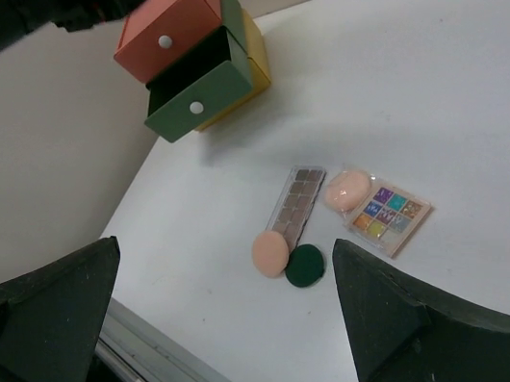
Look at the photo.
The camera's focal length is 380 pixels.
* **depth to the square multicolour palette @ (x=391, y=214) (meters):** 0.415
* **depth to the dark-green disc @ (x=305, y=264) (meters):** 0.447
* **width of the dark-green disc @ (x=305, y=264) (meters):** 0.052
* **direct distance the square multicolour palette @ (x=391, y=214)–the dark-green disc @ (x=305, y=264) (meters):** 0.112
